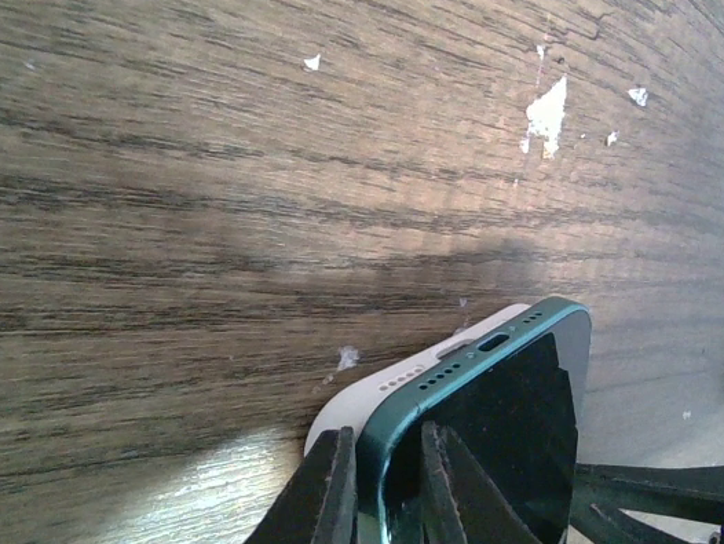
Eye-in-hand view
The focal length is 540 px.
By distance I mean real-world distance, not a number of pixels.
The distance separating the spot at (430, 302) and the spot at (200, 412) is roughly 5.4 cm.
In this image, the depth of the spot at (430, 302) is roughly 12.2 cm.
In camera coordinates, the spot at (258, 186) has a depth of 9.2 cm.
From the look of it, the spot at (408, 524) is 9.4 cm from the camera.
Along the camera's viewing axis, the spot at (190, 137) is 8.4 cm out.
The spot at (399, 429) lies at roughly 9.1 cm from the camera.
